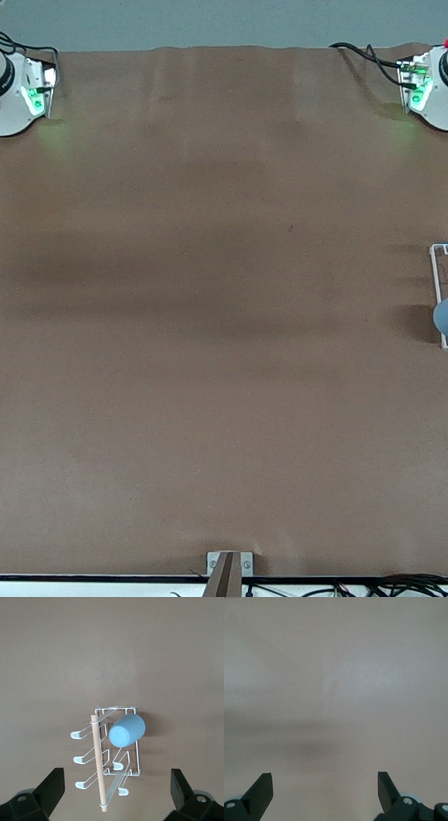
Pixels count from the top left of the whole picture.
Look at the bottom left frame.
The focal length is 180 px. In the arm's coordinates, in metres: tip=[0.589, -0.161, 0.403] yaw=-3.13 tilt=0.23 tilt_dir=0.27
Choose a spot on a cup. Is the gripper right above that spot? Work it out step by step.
Cup: at (126, 730)
Where the gripper would land: (154, 712)
Error right in the picture ≈ -0.051 m
Error up in the picture ≈ -0.019 m
Picture right, in the arm's axes = (cos(yaw), sin(yaw)) = (cos(-3.13), sin(-3.13)) = (-1.000, -0.012)
Picture up, in the arm's axes = (-sin(yaw), cos(yaw)) = (0.012, -1.000)
Move = error right × picture right + error up × picture up = -0.051 × (-1.000, -0.012) + (-0.019) × (0.012, -1.000) = (0.051, 0.020) m
Target = tip + move = (0.589, -0.161) + (0.051, 0.020) = (0.640, -0.141) m
Distance to move = √(0.051² + 0.020²) = 0.055 m
Lined up (within 0.02 m)? 0.055 ≥ 0.02, so no
